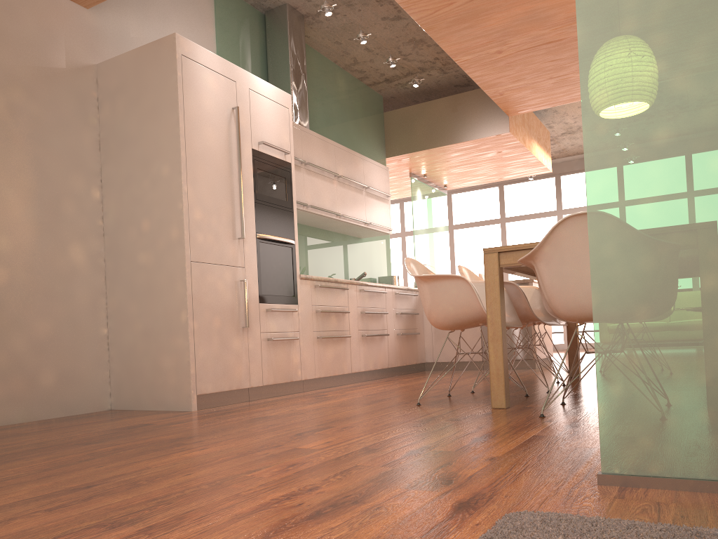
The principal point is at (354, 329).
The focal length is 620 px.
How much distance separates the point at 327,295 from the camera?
506cm

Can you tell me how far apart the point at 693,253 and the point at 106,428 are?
8.83 ft

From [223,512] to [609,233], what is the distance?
1132 millimetres

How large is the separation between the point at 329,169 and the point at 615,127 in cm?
451

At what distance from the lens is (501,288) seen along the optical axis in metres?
3.13

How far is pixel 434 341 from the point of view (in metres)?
6.67

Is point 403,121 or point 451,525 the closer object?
point 451,525

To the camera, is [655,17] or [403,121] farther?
[403,121]

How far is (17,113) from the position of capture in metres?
3.59

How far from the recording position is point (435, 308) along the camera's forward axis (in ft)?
11.2

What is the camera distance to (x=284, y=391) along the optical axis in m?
4.51

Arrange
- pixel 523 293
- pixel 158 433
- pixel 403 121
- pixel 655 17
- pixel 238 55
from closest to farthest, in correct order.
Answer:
1. pixel 655 17
2. pixel 158 433
3. pixel 523 293
4. pixel 238 55
5. pixel 403 121

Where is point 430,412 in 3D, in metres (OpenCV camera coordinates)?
(0.38, 0.41, 3.10)

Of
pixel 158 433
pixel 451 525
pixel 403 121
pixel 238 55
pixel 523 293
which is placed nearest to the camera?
pixel 451 525

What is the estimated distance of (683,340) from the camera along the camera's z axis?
142 cm

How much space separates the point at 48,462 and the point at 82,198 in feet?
7.47

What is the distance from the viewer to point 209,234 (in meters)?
3.89

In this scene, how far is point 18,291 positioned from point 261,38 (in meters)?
3.38

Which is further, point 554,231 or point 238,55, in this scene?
point 238,55

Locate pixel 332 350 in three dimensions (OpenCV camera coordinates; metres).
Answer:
(-0.18, 0.17, 5.09)

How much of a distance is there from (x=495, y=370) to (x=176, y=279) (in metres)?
1.96

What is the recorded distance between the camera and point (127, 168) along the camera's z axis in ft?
12.9

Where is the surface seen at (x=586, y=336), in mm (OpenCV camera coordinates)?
(4031, 119, 10753)
